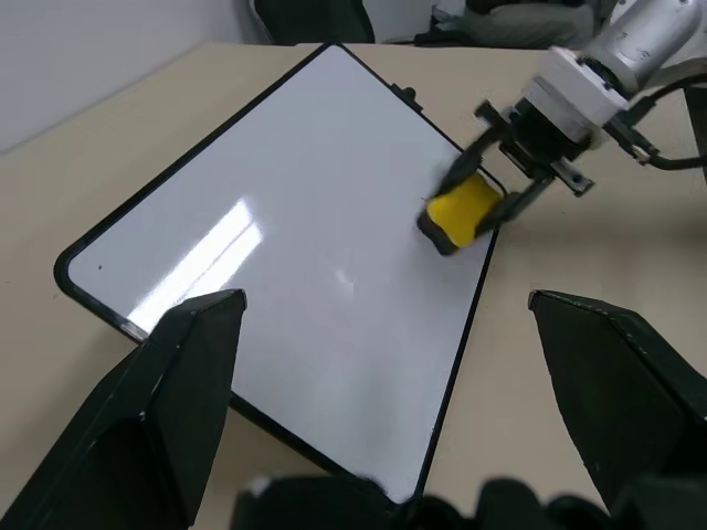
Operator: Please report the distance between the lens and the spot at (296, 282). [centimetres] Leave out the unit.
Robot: 23.0
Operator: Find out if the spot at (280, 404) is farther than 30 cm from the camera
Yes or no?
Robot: no
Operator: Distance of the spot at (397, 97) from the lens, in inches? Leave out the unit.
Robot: 13.4
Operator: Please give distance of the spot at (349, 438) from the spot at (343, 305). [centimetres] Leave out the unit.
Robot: 7.0
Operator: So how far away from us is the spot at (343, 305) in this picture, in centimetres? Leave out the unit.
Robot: 24.2
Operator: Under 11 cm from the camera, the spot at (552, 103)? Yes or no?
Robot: no
